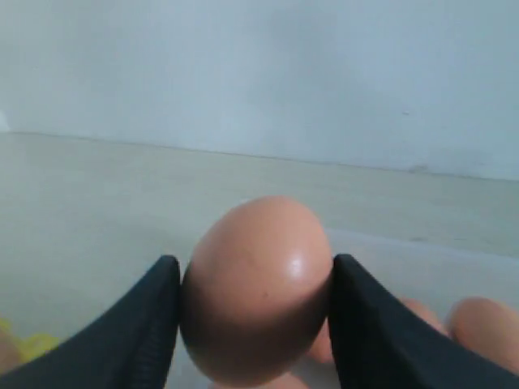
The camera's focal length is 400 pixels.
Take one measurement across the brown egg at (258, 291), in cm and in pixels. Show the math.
True size ≈ 4.0 cm
Edges: (182, 283), (327, 299)
Size in the image = √((327 - 182)² + (299 - 283)²) = 146 px
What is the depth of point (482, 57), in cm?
36.9
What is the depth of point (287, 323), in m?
0.101
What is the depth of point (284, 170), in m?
0.494
